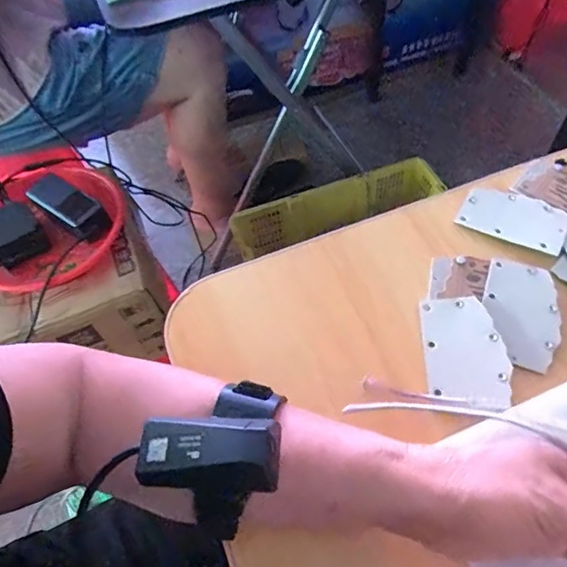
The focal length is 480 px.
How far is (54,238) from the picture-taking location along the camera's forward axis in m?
0.731

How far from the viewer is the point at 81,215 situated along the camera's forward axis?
73.4 centimetres

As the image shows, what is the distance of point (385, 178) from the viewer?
1119 mm

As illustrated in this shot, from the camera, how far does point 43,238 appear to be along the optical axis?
2.415 feet

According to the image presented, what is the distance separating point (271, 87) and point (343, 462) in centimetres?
99.0

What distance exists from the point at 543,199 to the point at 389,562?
321 mm

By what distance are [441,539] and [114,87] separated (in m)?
0.865

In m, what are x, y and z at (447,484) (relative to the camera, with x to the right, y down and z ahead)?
(0.080, 0.098, 0.237)

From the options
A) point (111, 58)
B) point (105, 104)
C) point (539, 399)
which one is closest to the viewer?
point (539, 399)

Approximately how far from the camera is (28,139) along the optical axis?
835 millimetres

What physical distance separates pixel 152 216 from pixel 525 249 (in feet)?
2.578

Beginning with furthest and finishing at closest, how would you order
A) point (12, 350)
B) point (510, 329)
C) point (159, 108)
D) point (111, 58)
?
1. point (159, 108)
2. point (111, 58)
3. point (510, 329)
4. point (12, 350)

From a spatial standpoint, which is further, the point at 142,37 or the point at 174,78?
the point at 174,78

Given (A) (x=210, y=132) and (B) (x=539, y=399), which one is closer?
(B) (x=539, y=399)

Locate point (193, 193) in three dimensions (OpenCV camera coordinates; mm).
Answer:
(-263, -261, 1407)

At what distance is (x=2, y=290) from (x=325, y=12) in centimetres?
73.1

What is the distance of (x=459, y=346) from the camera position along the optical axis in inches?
13.75

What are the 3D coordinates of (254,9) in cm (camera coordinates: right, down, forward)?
(-4.8, -46.4, 81.6)

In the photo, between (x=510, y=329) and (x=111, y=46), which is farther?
(x=111, y=46)

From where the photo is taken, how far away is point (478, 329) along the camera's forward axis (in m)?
0.352

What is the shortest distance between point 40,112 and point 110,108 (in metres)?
0.125

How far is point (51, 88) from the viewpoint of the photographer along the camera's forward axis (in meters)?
0.780

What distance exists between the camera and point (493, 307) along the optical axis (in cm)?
36.5
